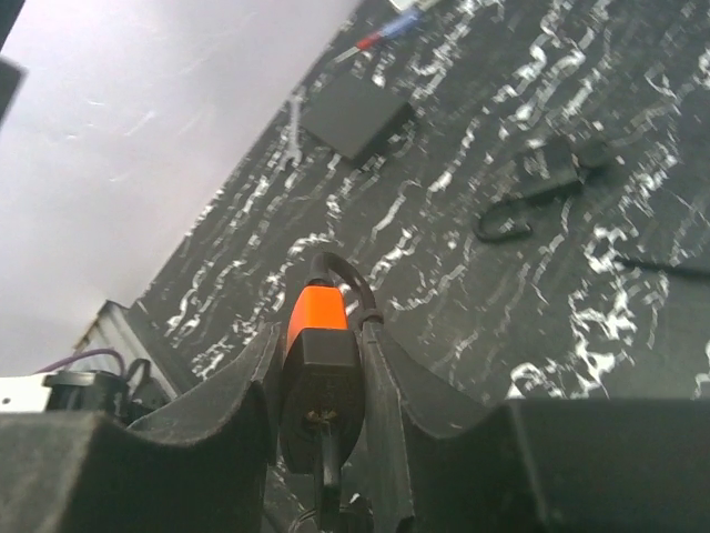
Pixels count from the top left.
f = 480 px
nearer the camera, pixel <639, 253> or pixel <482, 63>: Pixel <639, 253>.
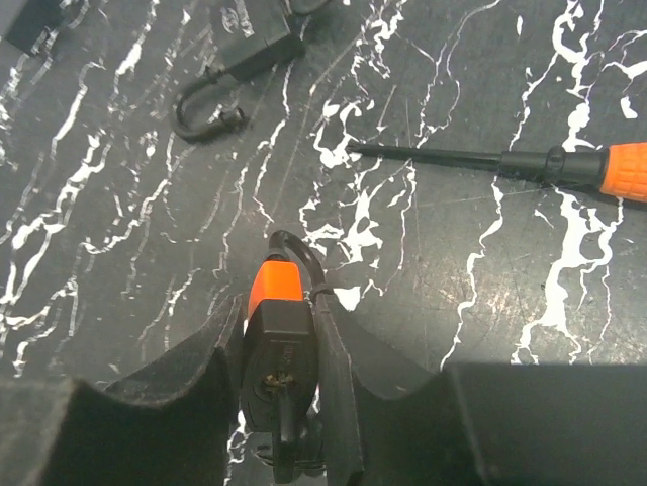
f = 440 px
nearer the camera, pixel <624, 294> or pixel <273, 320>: Pixel <273, 320>.
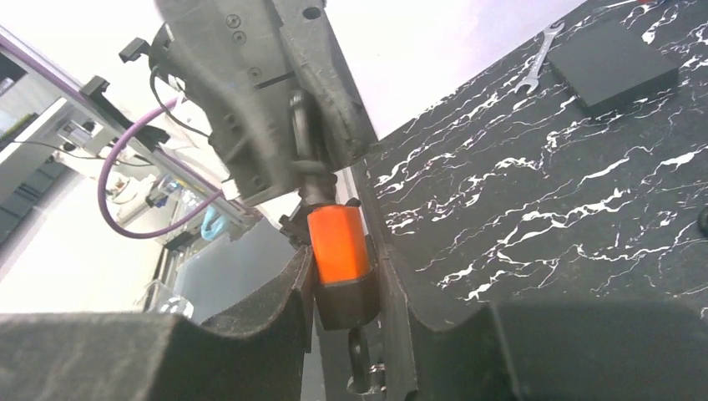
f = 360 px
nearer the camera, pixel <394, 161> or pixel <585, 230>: Pixel <585, 230>.
